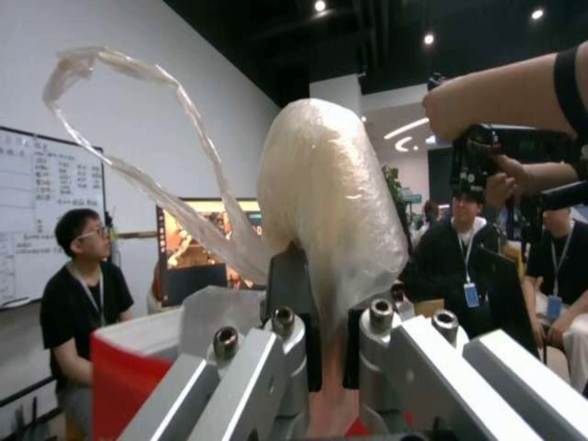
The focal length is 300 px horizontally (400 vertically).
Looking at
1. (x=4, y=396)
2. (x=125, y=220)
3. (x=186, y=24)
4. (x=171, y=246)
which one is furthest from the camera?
(x=186, y=24)

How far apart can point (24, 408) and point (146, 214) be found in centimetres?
150.2

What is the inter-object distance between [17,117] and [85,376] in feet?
4.95

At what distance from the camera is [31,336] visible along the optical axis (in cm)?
224.8

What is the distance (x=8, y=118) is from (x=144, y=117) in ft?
3.96

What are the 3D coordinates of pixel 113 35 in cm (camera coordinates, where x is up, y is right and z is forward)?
(133.0, -172.8, 279.2)

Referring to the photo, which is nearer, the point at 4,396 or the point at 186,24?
the point at 4,396

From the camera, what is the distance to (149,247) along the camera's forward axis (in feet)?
10.17

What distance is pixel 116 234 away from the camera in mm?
2707

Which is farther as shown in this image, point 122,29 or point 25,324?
point 122,29

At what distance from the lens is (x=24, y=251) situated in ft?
6.65

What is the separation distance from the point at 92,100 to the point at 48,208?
2.706ft

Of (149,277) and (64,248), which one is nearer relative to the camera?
(64,248)

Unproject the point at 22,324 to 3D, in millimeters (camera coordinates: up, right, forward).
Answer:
(-571, -2029, 2188)

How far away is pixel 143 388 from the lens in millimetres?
282

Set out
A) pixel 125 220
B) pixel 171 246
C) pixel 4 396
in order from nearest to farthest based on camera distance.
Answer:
pixel 171 246
pixel 4 396
pixel 125 220

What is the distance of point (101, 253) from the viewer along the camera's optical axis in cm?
171.0

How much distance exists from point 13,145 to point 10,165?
0.365 ft

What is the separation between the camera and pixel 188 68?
12.382 feet

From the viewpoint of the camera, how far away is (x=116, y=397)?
0.31 m

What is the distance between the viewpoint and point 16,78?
206.5cm

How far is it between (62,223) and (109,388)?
65.41 inches

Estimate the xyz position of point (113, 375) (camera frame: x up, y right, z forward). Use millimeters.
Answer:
(-121, -192, 311)
